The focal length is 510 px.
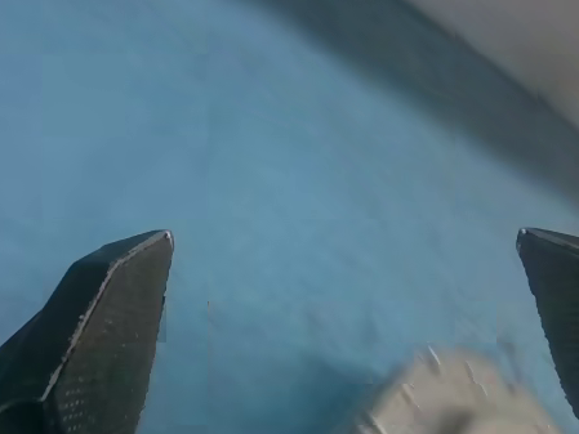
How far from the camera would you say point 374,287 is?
0.25 meters

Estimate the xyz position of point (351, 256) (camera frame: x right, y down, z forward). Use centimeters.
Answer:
(3.0, 2.0, 25.0)

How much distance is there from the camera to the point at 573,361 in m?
0.09

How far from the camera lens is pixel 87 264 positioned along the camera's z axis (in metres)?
0.08

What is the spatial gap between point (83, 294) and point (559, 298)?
0.08 m

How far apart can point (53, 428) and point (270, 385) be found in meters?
0.12

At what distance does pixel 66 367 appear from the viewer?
0.06 m

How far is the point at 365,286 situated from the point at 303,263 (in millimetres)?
35

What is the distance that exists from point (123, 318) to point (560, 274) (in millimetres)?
75

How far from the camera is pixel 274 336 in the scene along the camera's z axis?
0.640 ft

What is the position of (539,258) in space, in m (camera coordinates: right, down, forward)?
(0.048, 0.008, 0.098)

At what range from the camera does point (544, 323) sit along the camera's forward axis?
3.84 inches

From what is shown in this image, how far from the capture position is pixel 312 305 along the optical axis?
217mm

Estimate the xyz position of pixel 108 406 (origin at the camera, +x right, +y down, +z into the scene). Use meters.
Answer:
(-0.026, 0.028, 0.075)

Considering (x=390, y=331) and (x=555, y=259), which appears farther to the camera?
(x=390, y=331)

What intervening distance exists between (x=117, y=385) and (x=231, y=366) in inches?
4.02

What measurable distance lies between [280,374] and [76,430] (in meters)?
0.13

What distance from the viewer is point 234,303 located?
19.6 centimetres

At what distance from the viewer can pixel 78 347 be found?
0.215ft
